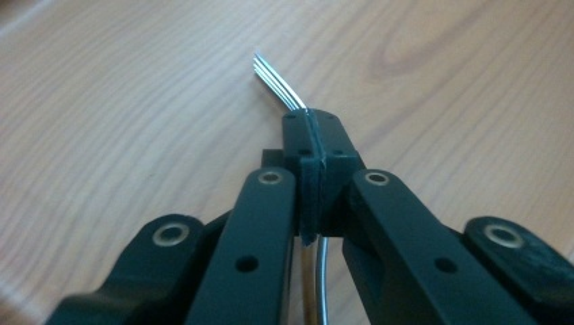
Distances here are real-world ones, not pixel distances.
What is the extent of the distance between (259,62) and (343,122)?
0.044 meters

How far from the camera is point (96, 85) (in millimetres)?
109

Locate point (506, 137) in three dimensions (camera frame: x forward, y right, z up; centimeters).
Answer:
(14.6, 11.0, 1.3)

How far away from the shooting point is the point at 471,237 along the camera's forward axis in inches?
2.49

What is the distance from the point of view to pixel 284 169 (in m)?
0.083

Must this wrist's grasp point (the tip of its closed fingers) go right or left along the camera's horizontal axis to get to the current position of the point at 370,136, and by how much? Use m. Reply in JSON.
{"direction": "right", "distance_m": 0.032}

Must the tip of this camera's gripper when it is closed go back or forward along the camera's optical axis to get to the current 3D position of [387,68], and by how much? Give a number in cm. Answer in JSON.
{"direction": "forward", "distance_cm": 2.7}

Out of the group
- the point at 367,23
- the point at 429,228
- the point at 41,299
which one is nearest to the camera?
the point at 429,228

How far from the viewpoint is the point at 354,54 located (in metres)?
0.132

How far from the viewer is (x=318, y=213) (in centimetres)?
8.8

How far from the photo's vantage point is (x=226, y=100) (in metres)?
0.118

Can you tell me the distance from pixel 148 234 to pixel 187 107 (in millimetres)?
65

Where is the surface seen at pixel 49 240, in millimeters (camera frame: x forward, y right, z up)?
(101, -83, -27)

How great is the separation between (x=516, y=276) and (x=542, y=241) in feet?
0.049

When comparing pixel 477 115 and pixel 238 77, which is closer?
pixel 238 77

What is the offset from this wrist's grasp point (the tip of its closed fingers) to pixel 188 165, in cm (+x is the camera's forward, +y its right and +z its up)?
(0.5, -4.3, -0.6)

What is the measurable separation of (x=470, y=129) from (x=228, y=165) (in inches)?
4.58

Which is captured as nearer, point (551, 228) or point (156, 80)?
point (156, 80)

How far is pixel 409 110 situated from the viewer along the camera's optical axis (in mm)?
135

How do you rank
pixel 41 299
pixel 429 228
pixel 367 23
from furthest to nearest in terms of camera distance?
1. pixel 367 23
2. pixel 41 299
3. pixel 429 228

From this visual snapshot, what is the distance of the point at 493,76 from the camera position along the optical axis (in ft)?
0.484

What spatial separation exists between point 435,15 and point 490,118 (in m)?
0.058

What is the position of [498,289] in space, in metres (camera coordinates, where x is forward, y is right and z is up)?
(0.049, 0.036, -0.021)

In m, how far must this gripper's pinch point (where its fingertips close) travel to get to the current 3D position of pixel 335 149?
0.023

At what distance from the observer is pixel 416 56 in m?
0.139

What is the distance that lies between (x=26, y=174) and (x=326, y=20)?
0.430 feet
